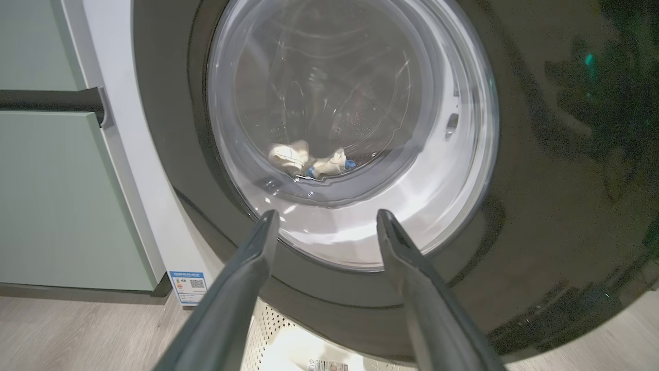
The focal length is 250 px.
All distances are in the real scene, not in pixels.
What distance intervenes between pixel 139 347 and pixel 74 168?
0.413m

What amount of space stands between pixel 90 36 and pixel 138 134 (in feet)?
0.423

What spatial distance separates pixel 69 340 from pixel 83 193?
40.0 cm

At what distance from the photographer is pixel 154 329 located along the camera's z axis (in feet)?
1.853

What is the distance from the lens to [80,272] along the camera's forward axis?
49.9cm

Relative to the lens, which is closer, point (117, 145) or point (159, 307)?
point (117, 145)

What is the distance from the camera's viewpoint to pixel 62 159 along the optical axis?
36.4 centimetres

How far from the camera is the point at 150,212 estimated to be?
425mm

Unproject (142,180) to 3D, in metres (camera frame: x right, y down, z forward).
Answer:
(-0.289, 0.001, 0.392)

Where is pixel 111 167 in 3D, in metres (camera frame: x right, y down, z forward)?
(-0.335, -0.019, 0.386)

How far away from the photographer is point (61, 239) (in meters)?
0.447

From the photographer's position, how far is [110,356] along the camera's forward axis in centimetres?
50.6

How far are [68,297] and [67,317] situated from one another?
68mm

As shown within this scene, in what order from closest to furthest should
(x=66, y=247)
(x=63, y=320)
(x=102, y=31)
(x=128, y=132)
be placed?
(x=102, y=31)
(x=128, y=132)
(x=66, y=247)
(x=63, y=320)

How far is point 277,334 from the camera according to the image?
0.544 meters

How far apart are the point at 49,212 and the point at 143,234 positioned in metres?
0.154

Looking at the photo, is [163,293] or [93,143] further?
[163,293]

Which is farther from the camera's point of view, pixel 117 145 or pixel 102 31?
pixel 117 145

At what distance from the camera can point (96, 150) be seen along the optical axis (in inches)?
14.30

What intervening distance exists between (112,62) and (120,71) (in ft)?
0.043

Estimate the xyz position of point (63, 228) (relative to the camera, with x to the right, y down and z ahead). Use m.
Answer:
(-0.473, 0.088, 0.434)

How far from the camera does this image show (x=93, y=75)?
322 millimetres

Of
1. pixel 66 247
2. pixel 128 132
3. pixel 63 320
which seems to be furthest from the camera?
pixel 63 320
